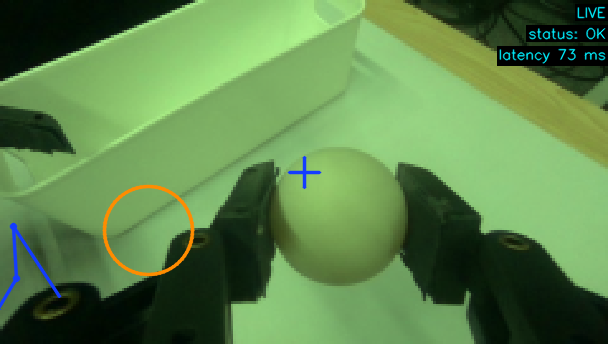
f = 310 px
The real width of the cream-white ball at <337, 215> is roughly 38 mm.
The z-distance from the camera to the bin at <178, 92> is 296 mm.
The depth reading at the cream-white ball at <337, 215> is 80 mm.
